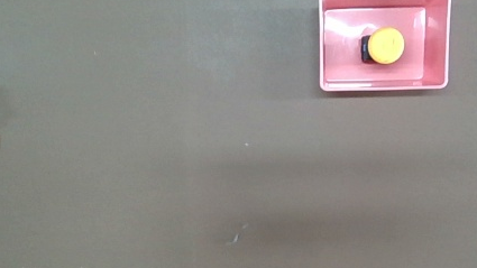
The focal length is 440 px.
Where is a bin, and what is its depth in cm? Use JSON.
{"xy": [383, 85], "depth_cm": 52.1}
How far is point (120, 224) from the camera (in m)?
0.611
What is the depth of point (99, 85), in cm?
57.2
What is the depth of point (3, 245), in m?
0.623
